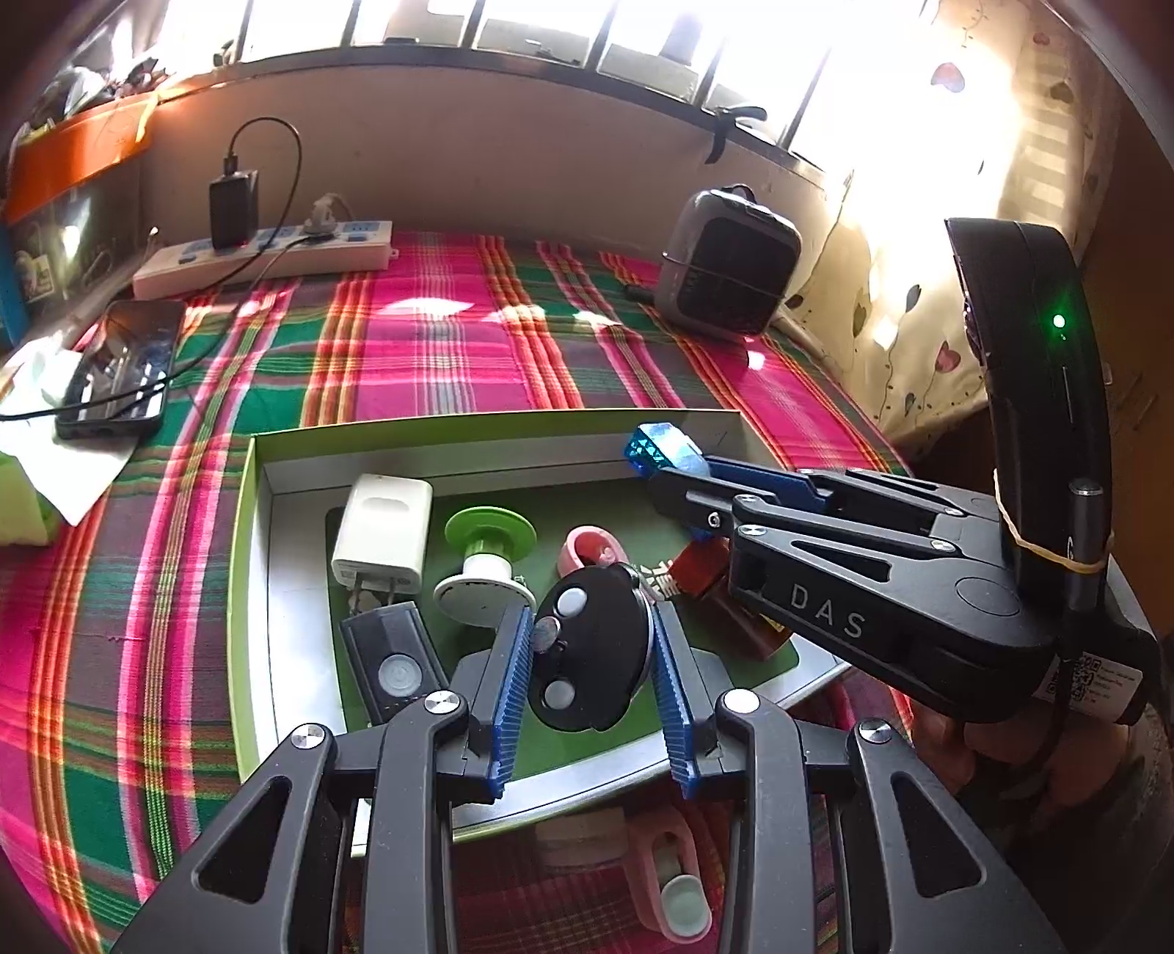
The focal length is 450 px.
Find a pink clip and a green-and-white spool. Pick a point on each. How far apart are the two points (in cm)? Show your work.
Pink clip: at (588, 547), depth ≈ 17.7 cm
Green-and-white spool: at (489, 555), depth ≈ 15.0 cm
Difference across the image ≈ 3.4 cm
Depth difference = 17.7 - 15.0 = 2.7 cm
Distance = sqrt(difference across the image^2 + depth difference^2) = sqrt(3.4^2 + 2.7^2) = 4.3 cm
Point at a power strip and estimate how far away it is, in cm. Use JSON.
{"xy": [265, 257], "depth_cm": 26.5}
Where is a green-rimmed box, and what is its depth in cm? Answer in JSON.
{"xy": [246, 588], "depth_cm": 11.6}
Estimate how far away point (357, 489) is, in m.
0.156
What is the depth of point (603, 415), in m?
0.208
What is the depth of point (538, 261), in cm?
41.6
